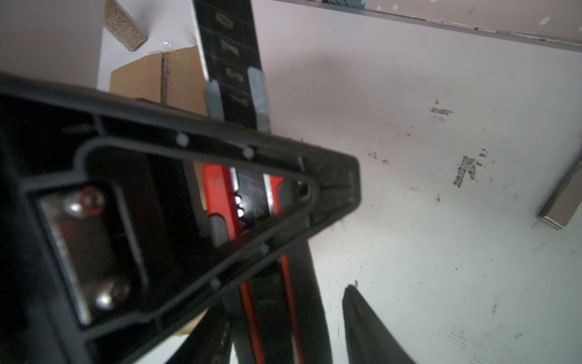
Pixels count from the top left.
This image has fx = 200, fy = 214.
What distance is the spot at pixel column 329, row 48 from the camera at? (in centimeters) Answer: Its depth is about 37.4 cm.
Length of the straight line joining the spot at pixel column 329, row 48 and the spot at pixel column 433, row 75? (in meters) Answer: approx 0.179 m
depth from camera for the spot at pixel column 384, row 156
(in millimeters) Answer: It's roughly 310 mm from the lens.
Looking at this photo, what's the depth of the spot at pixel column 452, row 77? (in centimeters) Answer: Maybe 32.3 cm.
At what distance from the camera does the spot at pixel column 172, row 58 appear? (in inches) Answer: That's 7.7 in.
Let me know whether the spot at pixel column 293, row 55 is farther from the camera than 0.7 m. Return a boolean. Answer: false
